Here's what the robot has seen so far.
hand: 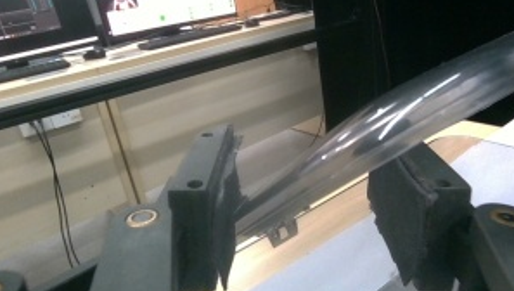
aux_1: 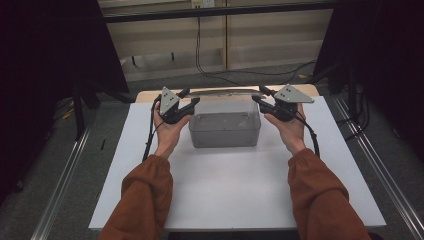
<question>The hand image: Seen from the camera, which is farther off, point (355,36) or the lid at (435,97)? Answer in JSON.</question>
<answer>{"value": "point (355,36)"}</answer>
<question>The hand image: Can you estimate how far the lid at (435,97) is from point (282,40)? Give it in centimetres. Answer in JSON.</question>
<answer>{"value_cm": 115}</answer>
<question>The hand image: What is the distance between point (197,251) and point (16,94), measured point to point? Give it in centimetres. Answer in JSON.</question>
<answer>{"value_cm": 117}</answer>
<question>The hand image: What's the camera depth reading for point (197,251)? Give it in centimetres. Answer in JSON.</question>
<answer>{"value_cm": 8}</answer>
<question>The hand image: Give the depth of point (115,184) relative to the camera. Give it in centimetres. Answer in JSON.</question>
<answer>{"value_cm": 135}</answer>
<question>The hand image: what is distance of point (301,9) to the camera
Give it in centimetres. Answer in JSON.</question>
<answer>{"value_cm": 186}</answer>
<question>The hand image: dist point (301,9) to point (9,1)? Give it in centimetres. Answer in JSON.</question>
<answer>{"value_cm": 123}</answer>
